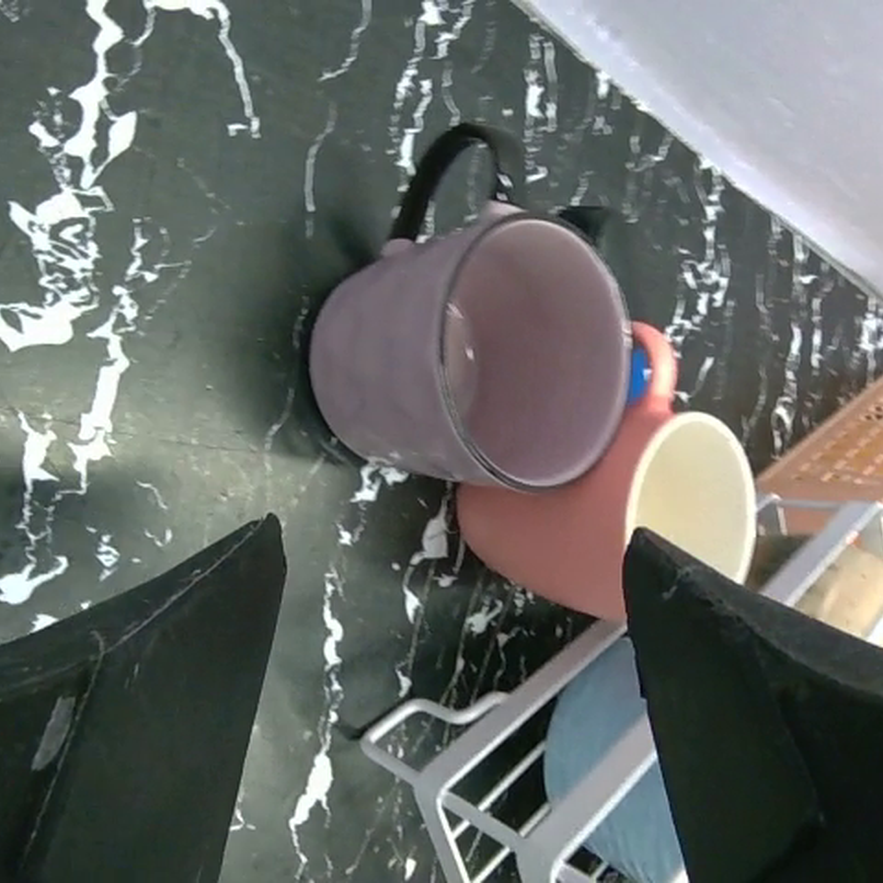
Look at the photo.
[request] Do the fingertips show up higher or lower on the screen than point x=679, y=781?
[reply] The fingertips are higher in the picture.
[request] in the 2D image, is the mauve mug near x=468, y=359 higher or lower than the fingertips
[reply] In the 2D image, the mauve mug near x=468, y=359 appears higher than the fingertips.
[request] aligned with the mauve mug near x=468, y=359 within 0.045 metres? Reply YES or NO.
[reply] NO.
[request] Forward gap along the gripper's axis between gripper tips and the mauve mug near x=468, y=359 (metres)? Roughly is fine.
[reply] Around 0.15 metres to go.
